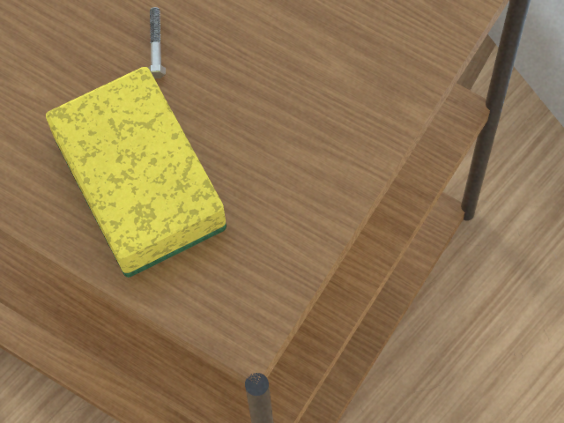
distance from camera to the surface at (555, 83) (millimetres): 1274
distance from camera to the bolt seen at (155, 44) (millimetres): 873
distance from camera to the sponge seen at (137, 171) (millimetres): 816
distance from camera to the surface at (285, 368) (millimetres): 1017
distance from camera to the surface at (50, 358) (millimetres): 1231
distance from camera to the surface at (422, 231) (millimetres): 1262
